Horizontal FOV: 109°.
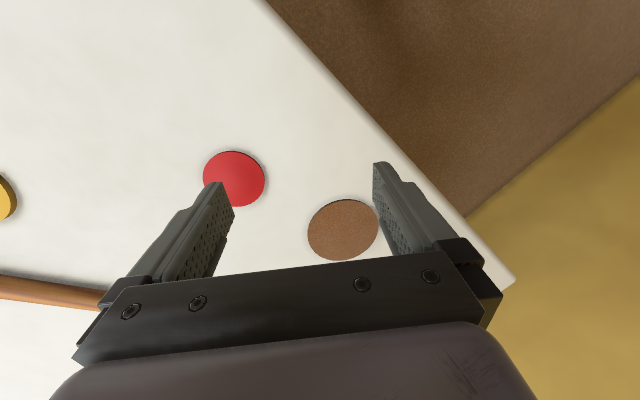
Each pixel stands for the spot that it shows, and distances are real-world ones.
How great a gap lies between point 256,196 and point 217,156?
7.3cm

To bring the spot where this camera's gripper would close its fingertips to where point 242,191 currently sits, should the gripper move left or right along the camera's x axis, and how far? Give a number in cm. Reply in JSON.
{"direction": "left", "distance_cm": 9.4}

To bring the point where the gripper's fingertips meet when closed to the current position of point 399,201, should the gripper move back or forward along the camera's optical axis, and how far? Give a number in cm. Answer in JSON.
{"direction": "back", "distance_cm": 4.6}

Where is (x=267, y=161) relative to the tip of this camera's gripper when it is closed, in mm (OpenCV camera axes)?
(-58, -46, 161)

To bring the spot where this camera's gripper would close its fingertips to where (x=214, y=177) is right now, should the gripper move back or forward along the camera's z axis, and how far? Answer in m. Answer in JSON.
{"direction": "forward", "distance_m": 0.152}

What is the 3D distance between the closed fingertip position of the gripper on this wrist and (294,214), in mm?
209

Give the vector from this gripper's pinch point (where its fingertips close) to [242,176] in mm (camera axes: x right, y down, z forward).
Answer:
(-90, -25, 155)

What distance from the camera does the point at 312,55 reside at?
271 mm

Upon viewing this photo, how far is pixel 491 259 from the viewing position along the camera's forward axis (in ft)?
1.565

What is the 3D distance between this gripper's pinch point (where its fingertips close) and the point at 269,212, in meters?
0.209

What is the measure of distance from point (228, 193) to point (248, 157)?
5.8 centimetres

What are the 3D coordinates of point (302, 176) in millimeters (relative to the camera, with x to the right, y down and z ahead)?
(-25, -34, 332)

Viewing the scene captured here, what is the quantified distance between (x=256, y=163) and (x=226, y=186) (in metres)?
0.051

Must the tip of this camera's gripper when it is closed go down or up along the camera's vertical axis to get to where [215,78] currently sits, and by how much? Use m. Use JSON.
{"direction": "up", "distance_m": 0.132}

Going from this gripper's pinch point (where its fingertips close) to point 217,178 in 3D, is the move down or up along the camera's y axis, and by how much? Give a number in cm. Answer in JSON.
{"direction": "up", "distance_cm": 2.2}

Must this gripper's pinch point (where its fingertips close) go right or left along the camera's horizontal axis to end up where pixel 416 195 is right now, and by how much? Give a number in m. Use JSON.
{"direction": "right", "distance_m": 0.058}

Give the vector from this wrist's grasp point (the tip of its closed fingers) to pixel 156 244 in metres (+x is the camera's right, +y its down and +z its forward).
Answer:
(-0.057, 0.025, -0.054)

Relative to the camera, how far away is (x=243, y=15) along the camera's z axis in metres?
0.241

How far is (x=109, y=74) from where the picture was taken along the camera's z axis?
246 mm

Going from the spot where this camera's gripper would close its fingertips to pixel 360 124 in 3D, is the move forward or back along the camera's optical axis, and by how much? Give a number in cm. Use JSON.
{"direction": "forward", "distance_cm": 15.8}
